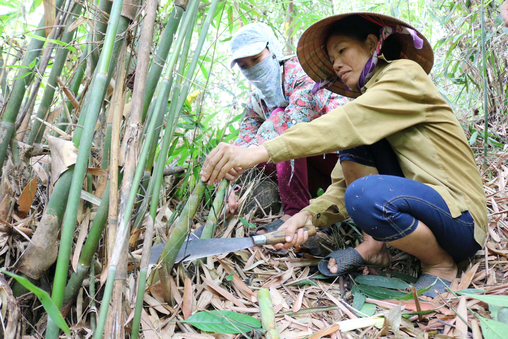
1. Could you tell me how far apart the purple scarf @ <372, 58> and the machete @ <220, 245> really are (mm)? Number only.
692
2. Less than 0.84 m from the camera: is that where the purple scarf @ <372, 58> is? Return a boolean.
False
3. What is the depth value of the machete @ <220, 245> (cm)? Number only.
123
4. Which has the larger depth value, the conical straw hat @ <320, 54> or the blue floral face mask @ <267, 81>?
blue floral face mask
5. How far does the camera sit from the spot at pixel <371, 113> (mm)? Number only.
1198
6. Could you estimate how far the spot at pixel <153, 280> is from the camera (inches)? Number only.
44
